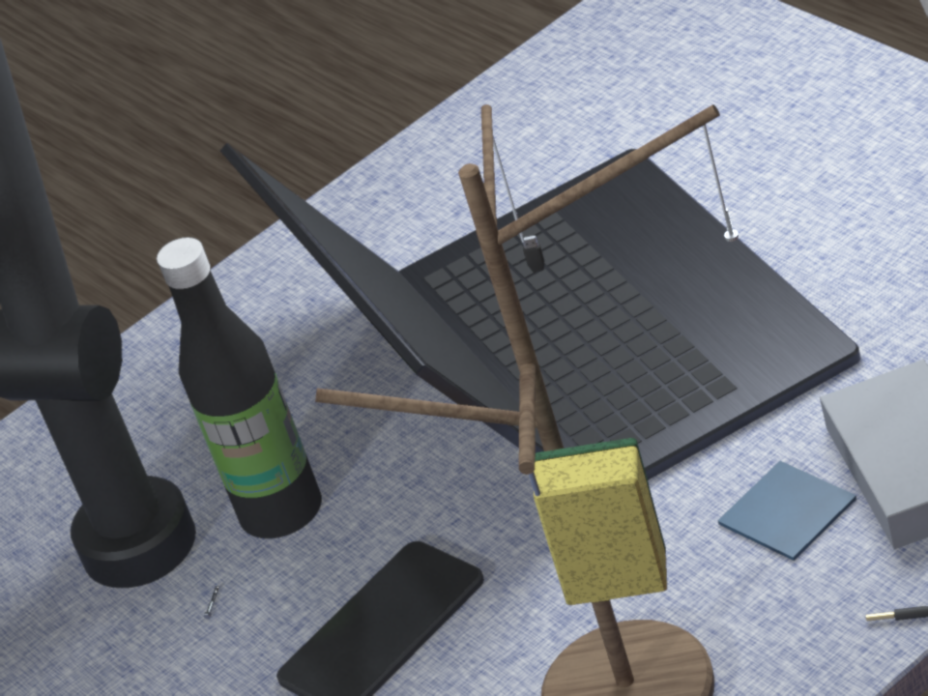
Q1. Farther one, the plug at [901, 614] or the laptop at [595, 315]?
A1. The laptop.

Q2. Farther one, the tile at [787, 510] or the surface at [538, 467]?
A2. The tile at [787, 510].

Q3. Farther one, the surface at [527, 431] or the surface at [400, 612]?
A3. The surface at [400, 612].

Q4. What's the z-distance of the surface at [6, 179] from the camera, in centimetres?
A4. 185 cm.

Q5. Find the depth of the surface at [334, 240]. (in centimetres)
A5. 205 cm.

